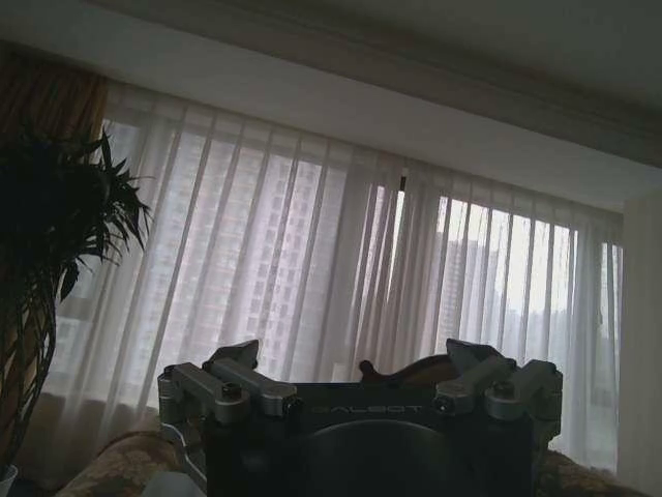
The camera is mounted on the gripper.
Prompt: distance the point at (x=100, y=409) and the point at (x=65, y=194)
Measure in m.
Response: 1.32

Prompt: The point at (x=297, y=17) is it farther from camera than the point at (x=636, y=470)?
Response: no

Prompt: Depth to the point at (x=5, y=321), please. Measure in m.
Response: 1.56

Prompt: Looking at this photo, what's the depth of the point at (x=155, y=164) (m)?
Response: 2.53

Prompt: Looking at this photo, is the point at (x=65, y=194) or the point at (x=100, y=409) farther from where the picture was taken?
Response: point at (x=100, y=409)

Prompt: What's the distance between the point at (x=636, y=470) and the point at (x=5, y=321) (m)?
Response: 3.12

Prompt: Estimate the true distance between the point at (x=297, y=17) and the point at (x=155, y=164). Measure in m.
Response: 1.28

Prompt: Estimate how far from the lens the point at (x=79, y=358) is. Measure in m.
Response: 2.30

